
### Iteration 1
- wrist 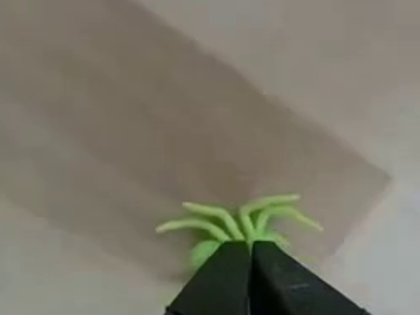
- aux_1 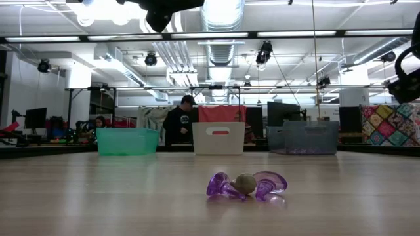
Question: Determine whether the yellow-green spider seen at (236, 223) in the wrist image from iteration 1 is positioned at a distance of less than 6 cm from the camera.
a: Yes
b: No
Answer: b


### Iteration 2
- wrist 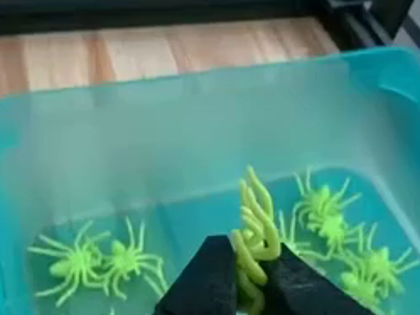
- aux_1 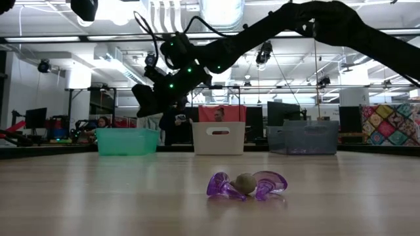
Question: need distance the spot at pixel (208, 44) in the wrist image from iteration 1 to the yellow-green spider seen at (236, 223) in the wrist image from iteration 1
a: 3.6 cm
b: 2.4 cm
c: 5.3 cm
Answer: a

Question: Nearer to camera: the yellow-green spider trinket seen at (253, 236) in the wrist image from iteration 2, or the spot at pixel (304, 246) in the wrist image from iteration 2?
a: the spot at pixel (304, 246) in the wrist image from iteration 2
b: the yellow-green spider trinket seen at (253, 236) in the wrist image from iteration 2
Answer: b


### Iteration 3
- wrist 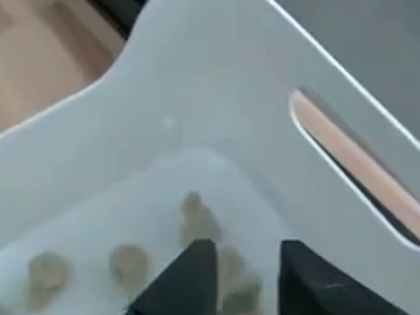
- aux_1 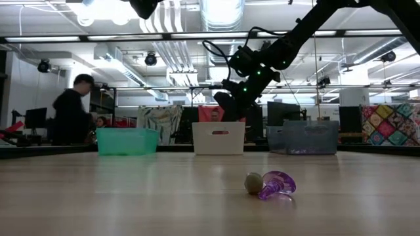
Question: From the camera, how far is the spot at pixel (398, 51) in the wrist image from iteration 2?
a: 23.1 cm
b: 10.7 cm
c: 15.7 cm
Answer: a

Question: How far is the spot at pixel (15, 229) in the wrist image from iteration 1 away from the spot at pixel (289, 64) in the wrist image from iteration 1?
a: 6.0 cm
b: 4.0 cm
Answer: a

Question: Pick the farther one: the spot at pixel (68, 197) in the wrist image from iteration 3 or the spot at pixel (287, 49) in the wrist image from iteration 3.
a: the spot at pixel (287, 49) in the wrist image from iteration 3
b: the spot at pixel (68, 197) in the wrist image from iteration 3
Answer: b

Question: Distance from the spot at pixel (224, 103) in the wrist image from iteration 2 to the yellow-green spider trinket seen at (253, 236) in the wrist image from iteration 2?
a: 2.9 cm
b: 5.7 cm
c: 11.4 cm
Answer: c

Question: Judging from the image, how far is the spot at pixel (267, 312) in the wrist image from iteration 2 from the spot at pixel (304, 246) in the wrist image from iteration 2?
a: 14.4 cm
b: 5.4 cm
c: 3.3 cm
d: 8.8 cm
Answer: a

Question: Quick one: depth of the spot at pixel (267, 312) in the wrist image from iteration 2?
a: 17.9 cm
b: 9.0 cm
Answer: b

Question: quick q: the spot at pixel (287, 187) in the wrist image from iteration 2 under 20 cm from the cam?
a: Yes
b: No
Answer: b

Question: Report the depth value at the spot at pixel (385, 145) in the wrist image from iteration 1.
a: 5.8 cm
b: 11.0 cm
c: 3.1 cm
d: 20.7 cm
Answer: b

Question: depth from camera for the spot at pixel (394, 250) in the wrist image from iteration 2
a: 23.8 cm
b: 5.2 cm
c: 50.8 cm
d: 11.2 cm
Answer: a

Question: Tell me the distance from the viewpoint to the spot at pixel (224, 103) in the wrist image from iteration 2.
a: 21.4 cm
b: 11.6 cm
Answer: a

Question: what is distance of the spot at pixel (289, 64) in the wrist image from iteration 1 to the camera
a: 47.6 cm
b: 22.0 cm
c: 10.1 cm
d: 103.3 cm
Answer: c

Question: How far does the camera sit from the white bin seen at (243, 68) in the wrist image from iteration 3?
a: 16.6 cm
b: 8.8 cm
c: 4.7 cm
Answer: a

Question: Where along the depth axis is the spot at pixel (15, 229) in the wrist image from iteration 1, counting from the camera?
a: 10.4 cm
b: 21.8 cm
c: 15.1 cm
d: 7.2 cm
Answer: a

